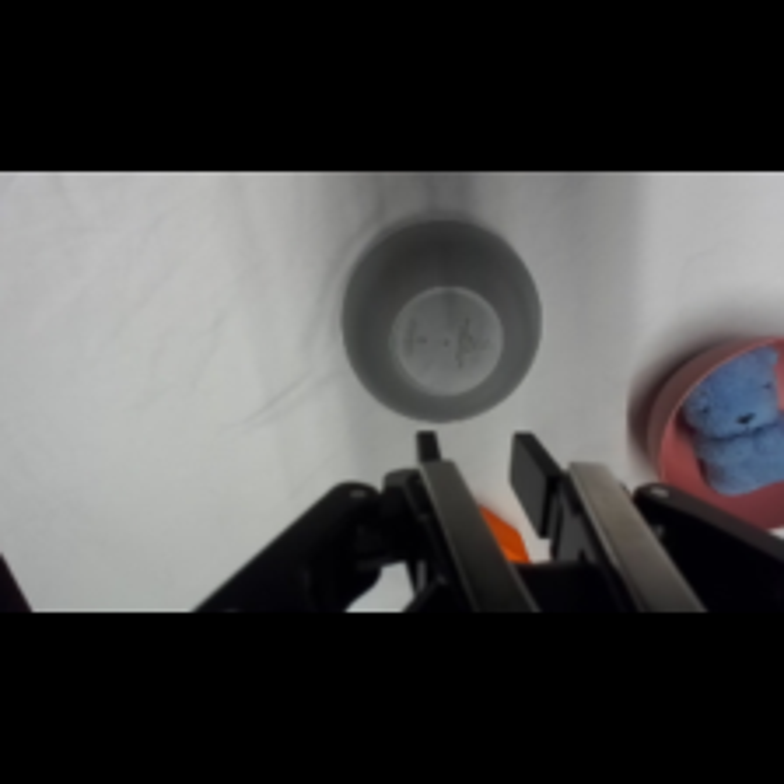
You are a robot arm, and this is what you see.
What's the distance to the grey bowl from the camera position?
(A) 321mm
(B) 525mm
(A) 321mm
Measured side to side, is the grey bowl larger than 200mm?
(A) No
(B) Yes
(A) No
